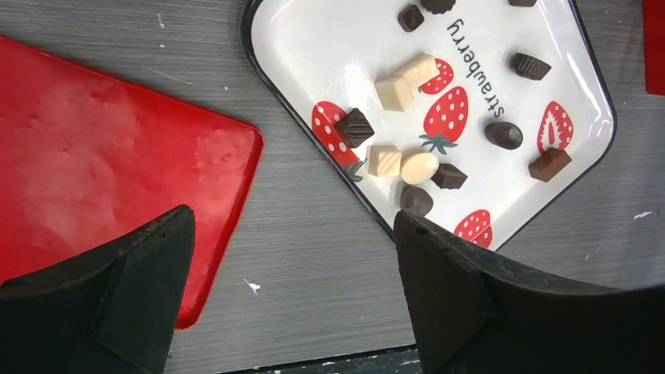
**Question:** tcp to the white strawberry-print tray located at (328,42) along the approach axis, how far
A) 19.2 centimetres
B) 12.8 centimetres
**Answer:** A

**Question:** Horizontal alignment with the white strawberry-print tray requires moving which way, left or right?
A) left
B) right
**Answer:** B

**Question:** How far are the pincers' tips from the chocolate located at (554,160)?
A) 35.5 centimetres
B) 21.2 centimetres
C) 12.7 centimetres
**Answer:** A

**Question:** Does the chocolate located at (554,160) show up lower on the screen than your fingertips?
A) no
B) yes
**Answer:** A

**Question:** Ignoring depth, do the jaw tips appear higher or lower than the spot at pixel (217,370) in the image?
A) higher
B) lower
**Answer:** A

